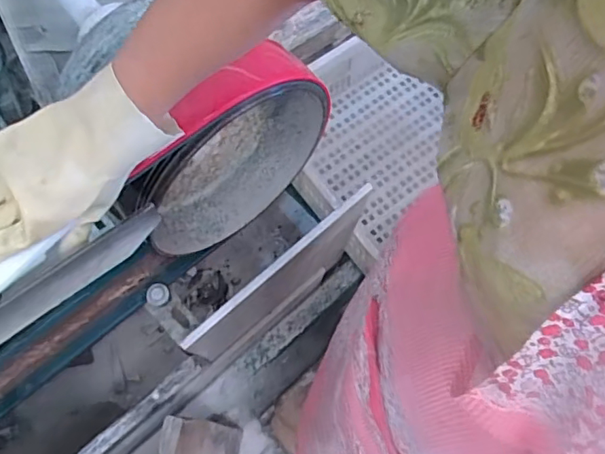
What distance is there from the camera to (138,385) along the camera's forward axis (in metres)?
1.13

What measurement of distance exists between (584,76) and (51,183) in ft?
1.16

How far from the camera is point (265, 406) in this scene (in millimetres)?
1109

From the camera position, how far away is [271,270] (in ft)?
2.11

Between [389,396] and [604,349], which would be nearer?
[604,349]

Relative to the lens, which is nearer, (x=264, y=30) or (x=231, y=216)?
(x=264, y=30)

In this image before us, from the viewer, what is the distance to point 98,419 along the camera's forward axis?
931 mm

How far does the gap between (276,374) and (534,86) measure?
0.98 m

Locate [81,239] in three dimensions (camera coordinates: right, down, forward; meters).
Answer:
(-0.187, 0.011, 0.454)

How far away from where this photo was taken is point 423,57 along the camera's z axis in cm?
26.8

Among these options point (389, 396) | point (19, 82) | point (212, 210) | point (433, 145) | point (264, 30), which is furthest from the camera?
point (19, 82)

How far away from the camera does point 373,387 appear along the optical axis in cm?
42.6

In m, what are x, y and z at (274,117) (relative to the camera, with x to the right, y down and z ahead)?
(-0.039, -0.152, 0.742)

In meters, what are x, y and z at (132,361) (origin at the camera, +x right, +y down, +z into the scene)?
(-0.372, 0.295, 1.172)

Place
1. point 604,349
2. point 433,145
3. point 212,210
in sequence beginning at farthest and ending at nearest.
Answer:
point 212,210
point 433,145
point 604,349

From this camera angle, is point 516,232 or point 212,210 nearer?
point 516,232

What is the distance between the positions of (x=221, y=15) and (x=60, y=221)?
20.0 cm

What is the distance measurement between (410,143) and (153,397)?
39.6cm

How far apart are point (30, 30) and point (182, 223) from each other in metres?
0.37

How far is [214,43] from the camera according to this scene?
0.35 metres

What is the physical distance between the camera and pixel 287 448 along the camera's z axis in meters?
1.09

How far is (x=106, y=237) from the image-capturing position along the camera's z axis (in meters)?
0.46

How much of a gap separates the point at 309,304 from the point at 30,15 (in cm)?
65.4
